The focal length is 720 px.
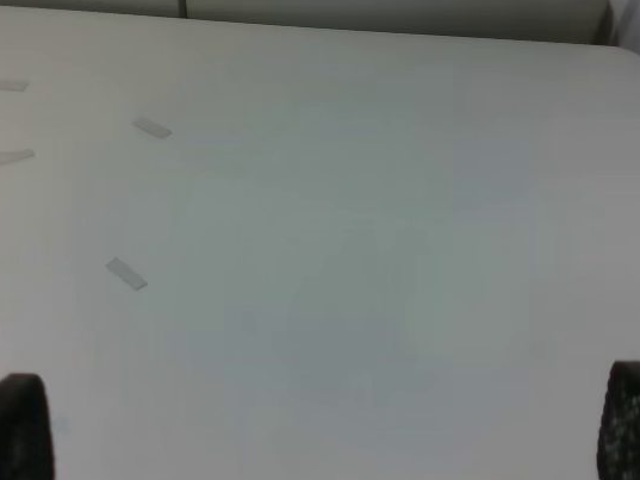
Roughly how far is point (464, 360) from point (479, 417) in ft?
0.122

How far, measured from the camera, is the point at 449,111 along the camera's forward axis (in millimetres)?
599

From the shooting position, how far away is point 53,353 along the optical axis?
0.427 m

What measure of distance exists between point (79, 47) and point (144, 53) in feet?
0.186

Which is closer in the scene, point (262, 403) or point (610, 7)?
point (262, 403)

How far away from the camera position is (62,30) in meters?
0.640

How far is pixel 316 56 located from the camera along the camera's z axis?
0.638m

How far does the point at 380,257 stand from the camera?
1.611 feet

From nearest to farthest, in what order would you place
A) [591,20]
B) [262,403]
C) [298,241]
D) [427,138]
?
[262,403], [298,241], [427,138], [591,20]

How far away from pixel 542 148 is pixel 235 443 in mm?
337

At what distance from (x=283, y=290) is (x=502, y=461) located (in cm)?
16.5

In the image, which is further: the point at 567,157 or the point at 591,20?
the point at 591,20

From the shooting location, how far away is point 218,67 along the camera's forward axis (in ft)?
2.029

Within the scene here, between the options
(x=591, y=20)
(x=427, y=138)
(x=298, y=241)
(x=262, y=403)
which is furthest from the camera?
(x=591, y=20)

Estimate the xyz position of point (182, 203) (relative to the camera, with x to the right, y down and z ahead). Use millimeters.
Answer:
(-97, -26, 512)

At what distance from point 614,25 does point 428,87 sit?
23.5 centimetres

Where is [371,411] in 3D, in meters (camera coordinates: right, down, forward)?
(0.029, 0.098, 0.415)

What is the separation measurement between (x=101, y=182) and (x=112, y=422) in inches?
7.50

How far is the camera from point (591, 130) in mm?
593

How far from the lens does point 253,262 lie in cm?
48.1

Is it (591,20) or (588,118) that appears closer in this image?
(588,118)

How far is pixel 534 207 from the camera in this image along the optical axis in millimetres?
532

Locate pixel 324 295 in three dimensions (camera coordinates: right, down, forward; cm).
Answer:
(0.3, 3.6, 46.7)
